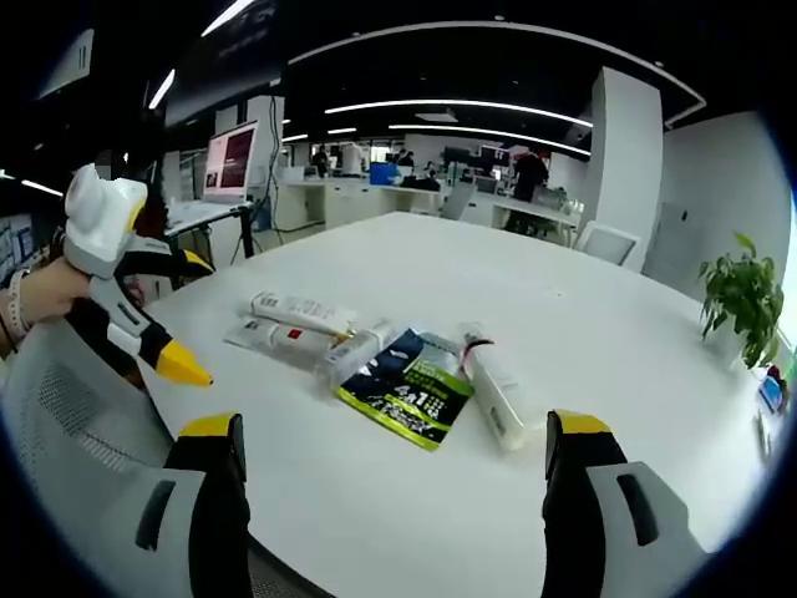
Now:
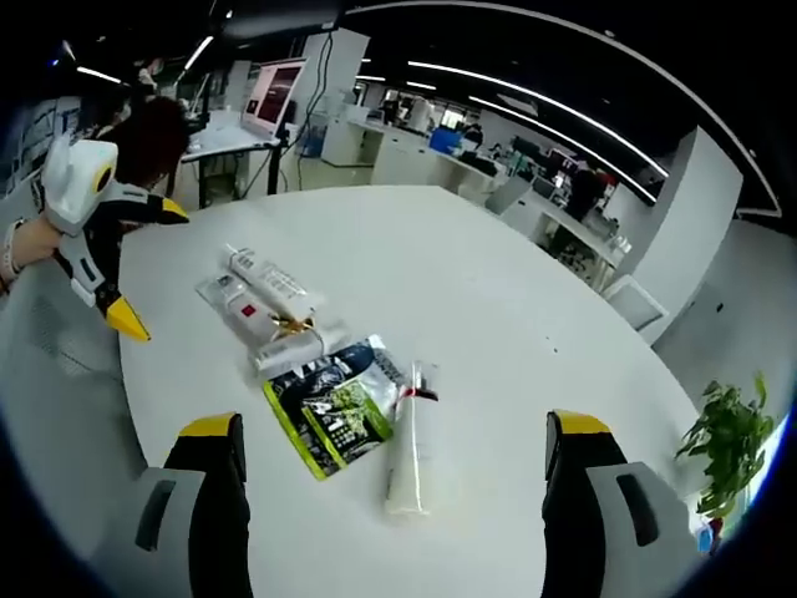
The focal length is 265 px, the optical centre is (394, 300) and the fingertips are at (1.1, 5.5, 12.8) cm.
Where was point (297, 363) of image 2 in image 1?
[362, 361]
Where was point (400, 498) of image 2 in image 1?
[514, 422]
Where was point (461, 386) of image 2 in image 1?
[502, 340]
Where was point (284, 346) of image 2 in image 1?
[346, 349]
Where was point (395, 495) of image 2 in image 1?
[507, 423]
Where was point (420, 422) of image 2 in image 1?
[490, 363]
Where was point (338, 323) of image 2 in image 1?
[381, 321]
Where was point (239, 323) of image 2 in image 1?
[289, 348]
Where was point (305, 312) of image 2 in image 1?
[344, 325]
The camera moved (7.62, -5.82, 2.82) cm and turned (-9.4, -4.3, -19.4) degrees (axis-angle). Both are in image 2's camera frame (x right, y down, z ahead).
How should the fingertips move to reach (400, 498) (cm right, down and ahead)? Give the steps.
Match in image 1: (514, 422)
Lens distortion: too large to triangulate
Estimated depth: about 17.0 cm
Right of the camera: about 0.5 cm
Down from the camera: about 16.1 cm
Offset = (right, down, depth) - fingertips = (0.5, 16.1, 17.0) - (1.1, 5.5, 12.8) = (-0.6, 10.6, 4.2) cm
Between the fingers? no
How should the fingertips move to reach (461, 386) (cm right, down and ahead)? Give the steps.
Match in image 1: (502, 340)
Lens distortion: small
With the camera's turn undone = (502, 340) rotated by (9.4, 4.3, 19.4) degrees = (510, 335)
Parallax in y = 335 - 386 = -51 px
Pixels from centre = 335 - 300 = 35 px
Depth = (focal length * move down - pixels from centre * move ahead) / parallax = (265 * (-5.82) - 35 * 2.82) / (-51) = (-1542.3 - 98.7) / (-51) = -1641 / (-51) = 32.2 cm
Right of the camera: about 8.7 cm
Down from the camera: about 11.2 cm
Offset = (right, down, depth) - fingertips = (8.7, 11.2, 32.2) - (1.1, 5.5, 12.8) = (7.6, 5.7, 19.4) cm
Between the fingers? no
